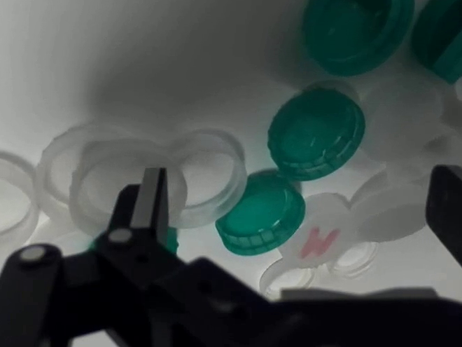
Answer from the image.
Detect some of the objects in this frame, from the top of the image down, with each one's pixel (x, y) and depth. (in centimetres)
white plastic bottle cap: [403, 114], 21.0 cm
green plastic bottle cap: [318, 130], 19.7 cm
white plastic bottle cap: [211, 162], 19.4 cm
white plastic bottle cap: [57, 164], 17.1 cm
white plastic bottle cap: [104, 169], 17.9 cm
green plastic bottle cap: [270, 209], 21.1 cm
white plastic bottle cap: [382, 210], 23.8 cm
white plastic bottle cap: [326, 230], 23.1 cm
white plastic bottle cap: [73, 240], 19.1 cm
white plastic bottle cap: [360, 258], 26.8 cm
white plastic bottle cap: [280, 275], 25.0 cm

